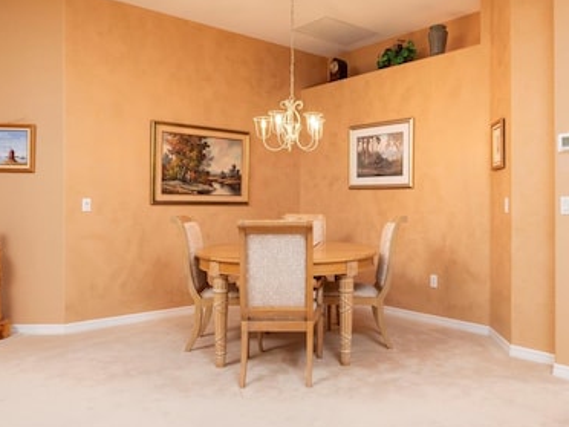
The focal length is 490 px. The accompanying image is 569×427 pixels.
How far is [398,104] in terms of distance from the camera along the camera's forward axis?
15.6ft

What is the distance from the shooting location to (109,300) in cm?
457

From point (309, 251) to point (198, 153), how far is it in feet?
8.29

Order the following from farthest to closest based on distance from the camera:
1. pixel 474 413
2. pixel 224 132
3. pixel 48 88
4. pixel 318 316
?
pixel 224 132, pixel 48 88, pixel 318 316, pixel 474 413

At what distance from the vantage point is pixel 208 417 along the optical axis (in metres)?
2.56

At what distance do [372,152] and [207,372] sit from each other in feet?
9.16

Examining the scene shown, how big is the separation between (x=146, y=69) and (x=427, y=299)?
339 centimetres

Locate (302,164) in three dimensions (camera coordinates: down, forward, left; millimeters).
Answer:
(-581, 5817, -221)

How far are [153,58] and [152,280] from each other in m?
2.09

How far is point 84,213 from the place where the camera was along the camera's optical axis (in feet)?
14.7

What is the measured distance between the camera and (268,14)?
4.72 m

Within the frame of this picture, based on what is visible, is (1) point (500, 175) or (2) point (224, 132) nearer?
(1) point (500, 175)

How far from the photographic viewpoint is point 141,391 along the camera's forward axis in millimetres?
2955

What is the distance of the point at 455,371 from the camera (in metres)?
3.11

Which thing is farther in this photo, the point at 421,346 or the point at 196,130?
the point at 196,130

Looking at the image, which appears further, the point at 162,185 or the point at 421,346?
the point at 162,185

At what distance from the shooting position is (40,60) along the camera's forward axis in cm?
432

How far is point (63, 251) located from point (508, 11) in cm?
401

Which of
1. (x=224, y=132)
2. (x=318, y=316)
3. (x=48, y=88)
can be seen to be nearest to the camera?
(x=318, y=316)

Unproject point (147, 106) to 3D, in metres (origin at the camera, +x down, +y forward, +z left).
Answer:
(-1.01, 4.77, 1.27)

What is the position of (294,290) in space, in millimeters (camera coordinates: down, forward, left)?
(453, 2961, -68)

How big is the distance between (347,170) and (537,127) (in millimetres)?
2364

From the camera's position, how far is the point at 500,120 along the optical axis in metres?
3.60
